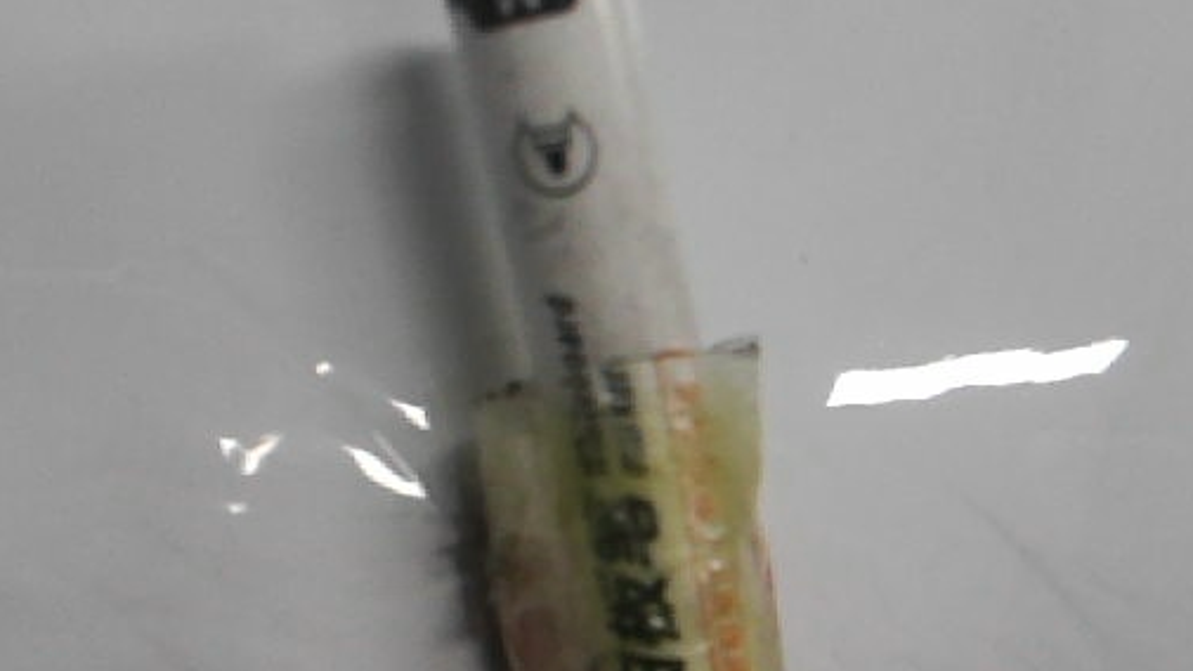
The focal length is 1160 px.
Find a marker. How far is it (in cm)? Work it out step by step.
Position in the image: (657, 483)
Opposite edges: (577, 544), (753, 508)
Apparent size = sqrt((753 - 577)^2 + (544 - 508)^2) = 180 px
Actual size ≈ 1.5 cm
Distance from the camera = focal length * actual size / apparent size = 1160 * 1.5 / 180 = 9.7 cm
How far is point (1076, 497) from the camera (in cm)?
13.8
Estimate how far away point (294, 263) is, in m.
0.100
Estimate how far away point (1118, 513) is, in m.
0.141
